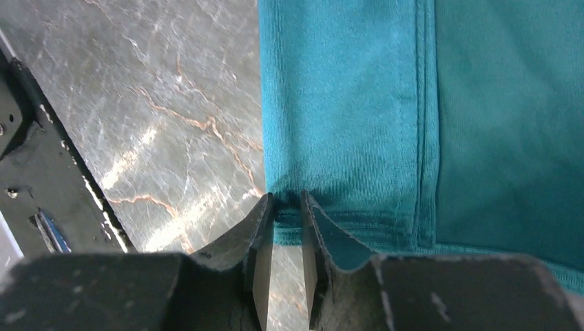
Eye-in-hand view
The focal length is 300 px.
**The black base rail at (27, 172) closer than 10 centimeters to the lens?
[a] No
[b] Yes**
a

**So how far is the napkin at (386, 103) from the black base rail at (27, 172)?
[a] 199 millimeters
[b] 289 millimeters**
b

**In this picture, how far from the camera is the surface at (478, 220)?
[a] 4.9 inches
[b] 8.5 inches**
a

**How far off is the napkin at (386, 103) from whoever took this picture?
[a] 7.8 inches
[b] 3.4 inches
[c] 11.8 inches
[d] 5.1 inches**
d

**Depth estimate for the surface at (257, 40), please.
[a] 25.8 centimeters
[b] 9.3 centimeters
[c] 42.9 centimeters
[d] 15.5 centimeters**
d

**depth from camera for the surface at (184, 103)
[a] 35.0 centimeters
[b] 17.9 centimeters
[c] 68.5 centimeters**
b

